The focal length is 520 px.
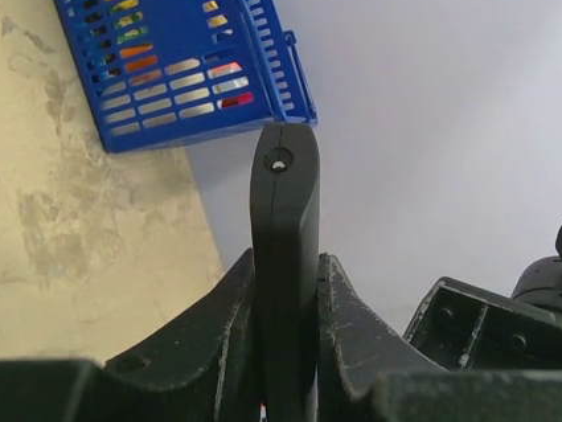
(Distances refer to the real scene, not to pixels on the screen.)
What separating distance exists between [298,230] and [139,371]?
3.6 centimetres

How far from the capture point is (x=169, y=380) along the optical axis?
63 millimetres

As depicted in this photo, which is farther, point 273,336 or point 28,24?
point 28,24

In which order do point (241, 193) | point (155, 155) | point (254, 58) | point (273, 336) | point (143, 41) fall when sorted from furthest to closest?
point (241, 193) > point (155, 155) > point (143, 41) > point (254, 58) > point (273, 336)

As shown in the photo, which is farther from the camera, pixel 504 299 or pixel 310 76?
pixel 310 76

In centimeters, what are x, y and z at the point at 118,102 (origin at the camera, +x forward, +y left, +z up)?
(56.3, 17.5, 11.8)

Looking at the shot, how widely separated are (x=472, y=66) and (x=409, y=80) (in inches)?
3.73

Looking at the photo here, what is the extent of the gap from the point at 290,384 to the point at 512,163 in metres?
0.708

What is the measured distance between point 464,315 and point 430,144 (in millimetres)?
584

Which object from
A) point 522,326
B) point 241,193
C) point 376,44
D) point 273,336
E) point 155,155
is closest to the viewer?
point 273,336

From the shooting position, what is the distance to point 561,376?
32 millimetres

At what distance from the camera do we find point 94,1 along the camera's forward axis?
1.790 ft

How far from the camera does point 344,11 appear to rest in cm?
76.5

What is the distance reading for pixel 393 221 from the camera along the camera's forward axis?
2.572 ft

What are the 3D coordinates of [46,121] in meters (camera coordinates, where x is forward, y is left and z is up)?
(0.492, 0.218, 0.085)

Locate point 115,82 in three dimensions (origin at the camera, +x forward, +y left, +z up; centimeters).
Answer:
(55.4, 17.5, 13.7)

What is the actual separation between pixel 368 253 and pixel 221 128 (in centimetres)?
36.2

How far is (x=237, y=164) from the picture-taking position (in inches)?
31.91

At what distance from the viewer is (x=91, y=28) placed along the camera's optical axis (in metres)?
0.550

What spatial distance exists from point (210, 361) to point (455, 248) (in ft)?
2.446

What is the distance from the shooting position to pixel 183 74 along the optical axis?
529 millimetres

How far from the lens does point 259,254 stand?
0.321ft
